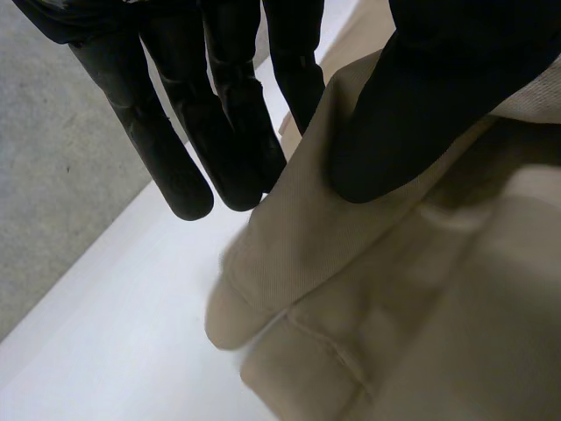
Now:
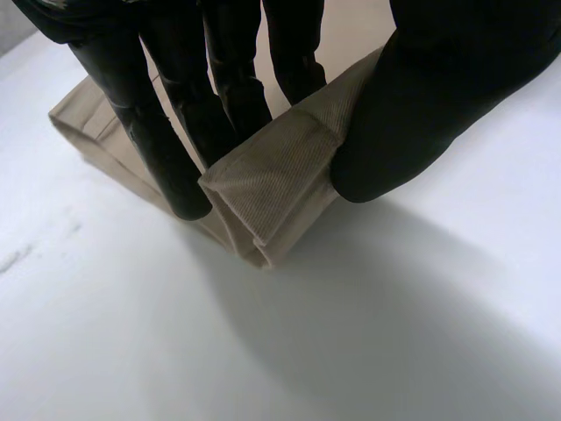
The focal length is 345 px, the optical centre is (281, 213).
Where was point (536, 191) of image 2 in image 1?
out of view
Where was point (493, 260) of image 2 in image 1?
out of view
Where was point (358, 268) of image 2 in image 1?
out of view
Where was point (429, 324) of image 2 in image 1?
out of view
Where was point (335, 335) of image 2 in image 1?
out of view
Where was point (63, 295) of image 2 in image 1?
out of view
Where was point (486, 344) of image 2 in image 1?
out of view
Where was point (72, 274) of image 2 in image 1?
out of view
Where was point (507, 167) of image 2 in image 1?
out of view
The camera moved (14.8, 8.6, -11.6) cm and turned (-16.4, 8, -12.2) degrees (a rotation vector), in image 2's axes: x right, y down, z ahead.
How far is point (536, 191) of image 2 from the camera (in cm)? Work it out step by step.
Match in image 1: out of view, so can't triangulate
Depth ≈ 19.8 cm
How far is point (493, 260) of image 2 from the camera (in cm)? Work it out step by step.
Match in image 1: out of view, so can't triangulate
Depth ≈ 18.3 cm
